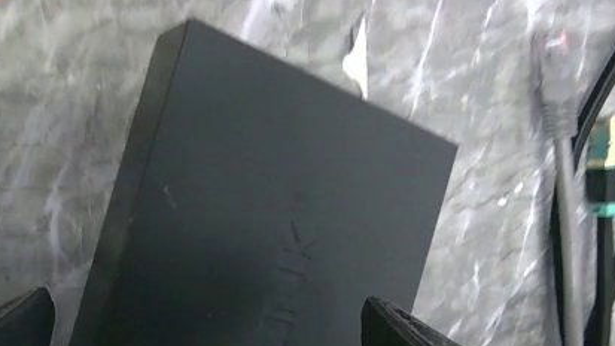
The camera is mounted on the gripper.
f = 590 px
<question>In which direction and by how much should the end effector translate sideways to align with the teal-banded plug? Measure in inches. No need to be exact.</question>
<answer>Right 7 inches</answer>
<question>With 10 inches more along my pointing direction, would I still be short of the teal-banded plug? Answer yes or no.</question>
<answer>No</answer>
